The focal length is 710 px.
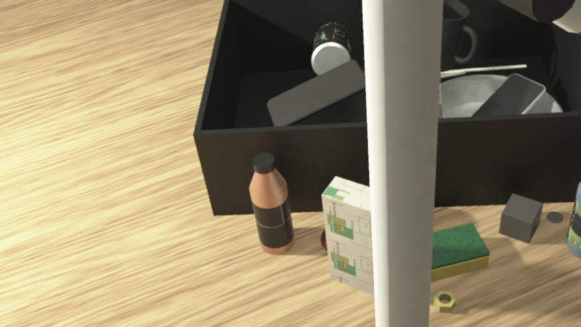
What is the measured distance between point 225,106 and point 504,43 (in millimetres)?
547

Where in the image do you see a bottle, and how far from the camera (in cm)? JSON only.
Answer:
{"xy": [271, 206], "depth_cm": 99.2}

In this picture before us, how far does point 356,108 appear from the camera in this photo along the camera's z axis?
1298 millimetres

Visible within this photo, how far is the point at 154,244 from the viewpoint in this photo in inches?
43.40

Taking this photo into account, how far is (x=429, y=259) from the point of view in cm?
55.8

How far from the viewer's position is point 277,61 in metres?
1.398

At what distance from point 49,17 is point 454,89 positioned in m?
0.988

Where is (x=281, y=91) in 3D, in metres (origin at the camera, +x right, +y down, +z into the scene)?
(-0.017, -0.138, 1.361)

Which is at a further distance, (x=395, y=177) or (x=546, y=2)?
(x=546, y=2)

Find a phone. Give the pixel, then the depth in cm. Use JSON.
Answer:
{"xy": [317, 95], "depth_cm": 111.2}

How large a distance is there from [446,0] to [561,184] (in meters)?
0.390

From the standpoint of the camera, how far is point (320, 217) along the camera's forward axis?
1.109m

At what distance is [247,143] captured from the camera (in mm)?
1029

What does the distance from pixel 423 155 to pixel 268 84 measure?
93.1 cm

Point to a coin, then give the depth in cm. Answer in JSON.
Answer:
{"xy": [554, 217], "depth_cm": 105.6}

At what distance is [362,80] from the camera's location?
1094 millimetres

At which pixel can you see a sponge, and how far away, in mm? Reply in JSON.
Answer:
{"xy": [458, 252], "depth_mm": 987}

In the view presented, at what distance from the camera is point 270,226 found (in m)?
1.019

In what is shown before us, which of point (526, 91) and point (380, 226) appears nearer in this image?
point (380, 226)

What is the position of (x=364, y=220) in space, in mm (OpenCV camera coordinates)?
(93, 72, 892)

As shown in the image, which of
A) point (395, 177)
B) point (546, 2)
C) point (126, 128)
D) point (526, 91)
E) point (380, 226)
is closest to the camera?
point (395, 177)
